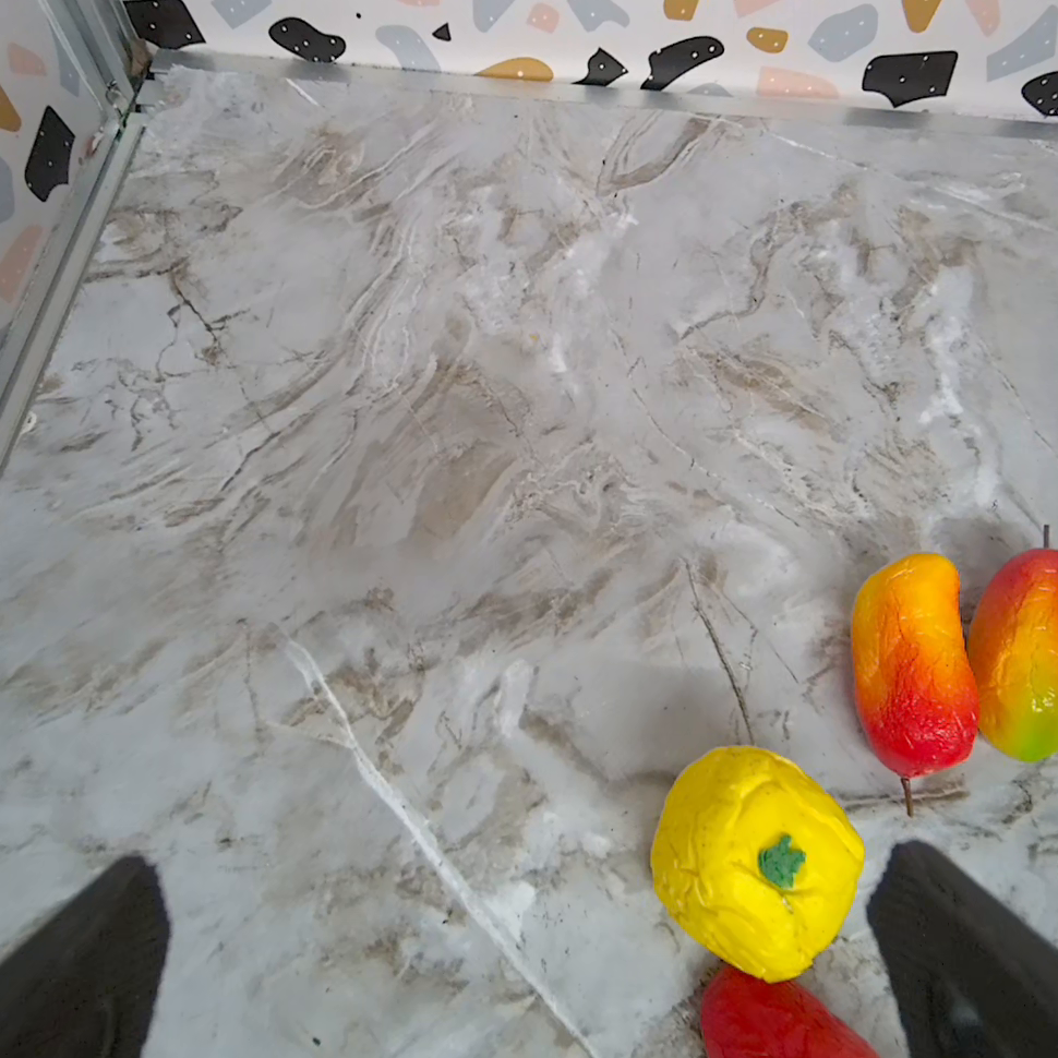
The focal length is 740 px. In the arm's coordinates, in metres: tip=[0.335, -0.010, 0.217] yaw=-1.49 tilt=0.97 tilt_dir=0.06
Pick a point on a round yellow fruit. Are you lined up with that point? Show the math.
Round yellow fruit: pixel (761, 851)
Spot straight below the gripper: (500, 914)
Offset right in the picture: about 0.081 m
Offset up in the picture: about 0.014 m
Picture right, in the arm's axes = (cos(yaw), sin(yaw)) = (cos(-1.49), sin(-1.49)) = (0.081, -0.997)
Picture up, in the arm's axes = (-sin(yaw), cos(yaw)) = (0.997, 0.081)
Move = offset right * picture right + offset up * picture up = 0.081 * (0.081, -0.997) + 0.014 * (0.997, 0.081) = (0.021, -0.080) m
Goal = tip + move = (0.335, -0.010) + (0.021, -0.080) = (0.356, -0.090) m
Distance to move = sqrt(0.021^2 + (-0.080)^2) = 0.083 m
Lined up (within 0.02 m)? 0.083 >= 0.02, so no
